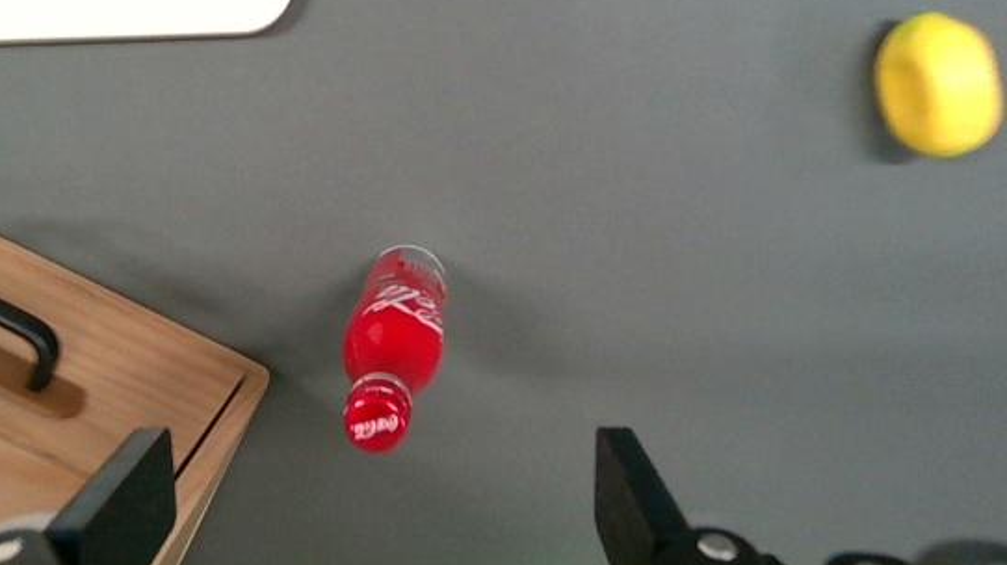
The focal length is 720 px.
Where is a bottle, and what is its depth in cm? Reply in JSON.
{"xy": [394, 342], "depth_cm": 34.0}
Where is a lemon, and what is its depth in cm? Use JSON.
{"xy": [939, 84], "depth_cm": 39.7}
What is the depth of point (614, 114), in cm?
44.7
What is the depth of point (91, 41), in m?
0.45
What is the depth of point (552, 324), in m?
0.47
